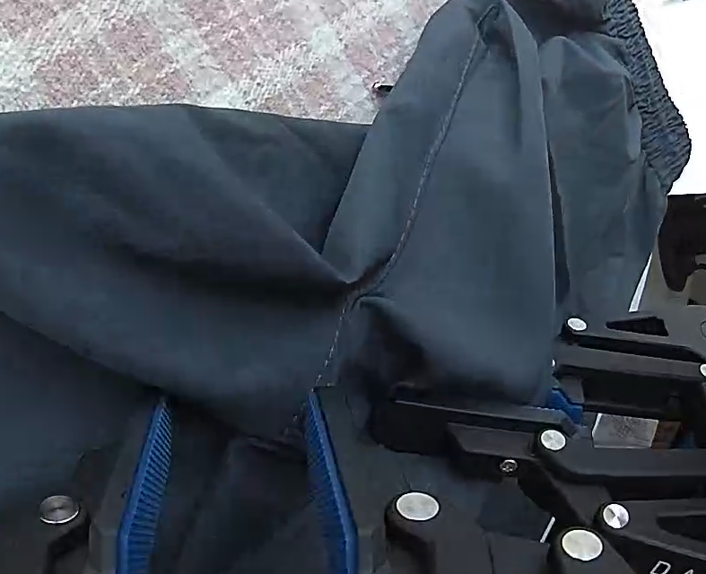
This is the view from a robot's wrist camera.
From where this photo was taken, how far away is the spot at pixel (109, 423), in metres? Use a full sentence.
The spot at pixel (109, 423) appears at a camera distance of 0.11 metres.
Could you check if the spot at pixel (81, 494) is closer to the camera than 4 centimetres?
No.
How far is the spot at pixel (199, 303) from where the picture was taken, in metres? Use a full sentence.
From the lens, the spot at pixel (199, 303) is about 0.12 metres away.
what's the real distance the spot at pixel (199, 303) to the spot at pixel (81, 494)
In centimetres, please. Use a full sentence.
The actual distance between the spot at pixel (199, 303) and the spot at pixel (81, 494) is close to 5 centimetres.
